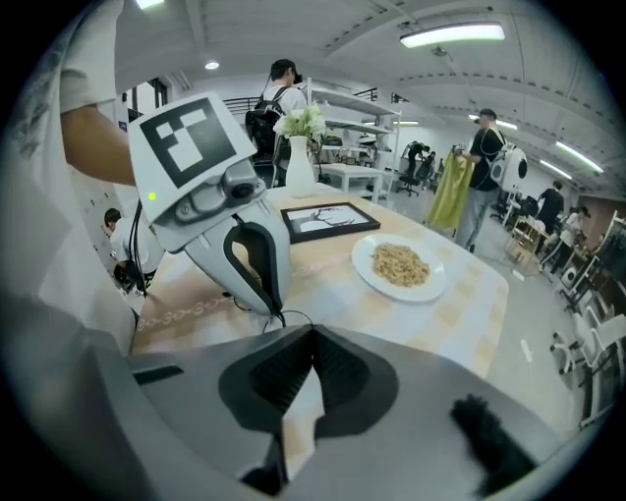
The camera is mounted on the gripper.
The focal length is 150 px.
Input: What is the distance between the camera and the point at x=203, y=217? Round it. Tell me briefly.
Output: Approximately 10 centimeters.
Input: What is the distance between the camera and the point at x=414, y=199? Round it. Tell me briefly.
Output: Approximately 323 centimeters.
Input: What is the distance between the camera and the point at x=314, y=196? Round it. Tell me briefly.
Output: Approximately 51 centimeters.
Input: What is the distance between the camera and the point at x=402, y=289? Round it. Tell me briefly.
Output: Approximately 17 centimeters.
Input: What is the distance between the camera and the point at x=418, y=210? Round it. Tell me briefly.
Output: Approximately 263 centimeters.
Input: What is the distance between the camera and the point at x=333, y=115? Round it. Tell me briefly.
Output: Approximately 272 centimeters.
